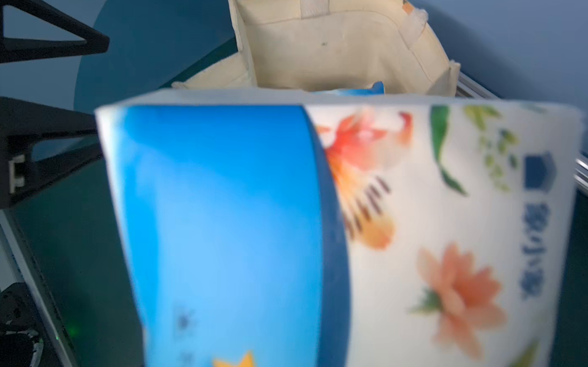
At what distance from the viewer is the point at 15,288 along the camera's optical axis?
51.7 cm

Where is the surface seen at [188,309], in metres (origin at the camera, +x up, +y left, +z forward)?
(-0.018, 0.016, 0.049)

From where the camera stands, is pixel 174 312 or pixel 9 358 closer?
pixel 174 312

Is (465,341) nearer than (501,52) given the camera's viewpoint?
Yes

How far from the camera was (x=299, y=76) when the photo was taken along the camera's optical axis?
37.5cm

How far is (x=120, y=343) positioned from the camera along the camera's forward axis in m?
0.476

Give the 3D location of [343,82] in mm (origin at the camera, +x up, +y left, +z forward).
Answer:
(139, -74, 394)

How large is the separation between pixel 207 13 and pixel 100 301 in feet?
1.752

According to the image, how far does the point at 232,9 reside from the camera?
281 mm

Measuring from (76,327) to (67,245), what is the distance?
0.126 m

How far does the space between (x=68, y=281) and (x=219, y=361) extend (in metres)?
0.591

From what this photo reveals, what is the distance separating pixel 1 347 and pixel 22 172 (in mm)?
414

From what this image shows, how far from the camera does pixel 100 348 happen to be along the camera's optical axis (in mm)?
479

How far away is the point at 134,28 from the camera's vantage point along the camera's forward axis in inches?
21.63

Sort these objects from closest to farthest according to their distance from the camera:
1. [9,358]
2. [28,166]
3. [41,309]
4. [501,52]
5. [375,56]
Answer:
[28,166] < [375,56] < [501,52] < [9,358] < [41,309]

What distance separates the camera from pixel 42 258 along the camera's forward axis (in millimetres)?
541

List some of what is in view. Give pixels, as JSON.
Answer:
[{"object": "tissue pack", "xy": [325, 235]}]

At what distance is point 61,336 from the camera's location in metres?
0.487
